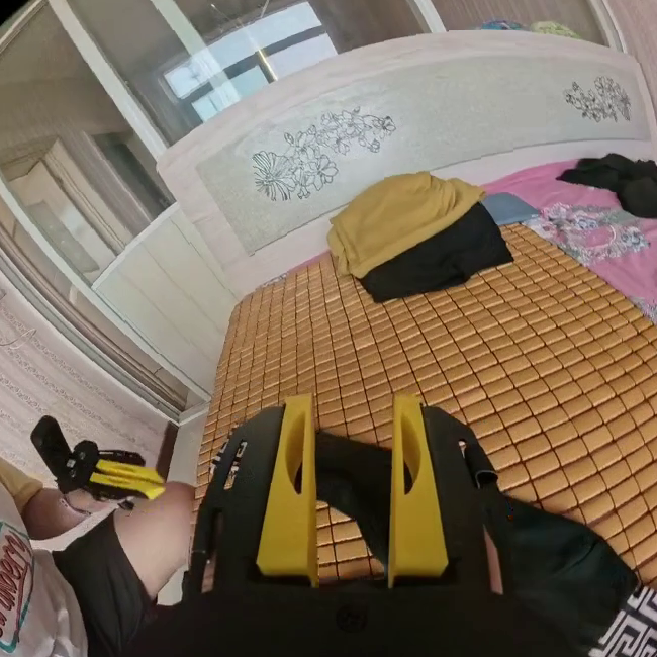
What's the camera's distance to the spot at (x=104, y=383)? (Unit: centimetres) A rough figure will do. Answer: 125 centimetres.
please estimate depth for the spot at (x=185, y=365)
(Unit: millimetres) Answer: 1361 millimetres.
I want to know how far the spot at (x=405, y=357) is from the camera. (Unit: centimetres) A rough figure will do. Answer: 43 centimetres.
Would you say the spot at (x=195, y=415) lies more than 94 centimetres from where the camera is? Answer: Yes.
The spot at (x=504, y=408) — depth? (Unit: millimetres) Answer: 294 millimetres.
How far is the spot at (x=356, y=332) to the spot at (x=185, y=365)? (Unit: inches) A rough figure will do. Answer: 45 inches.
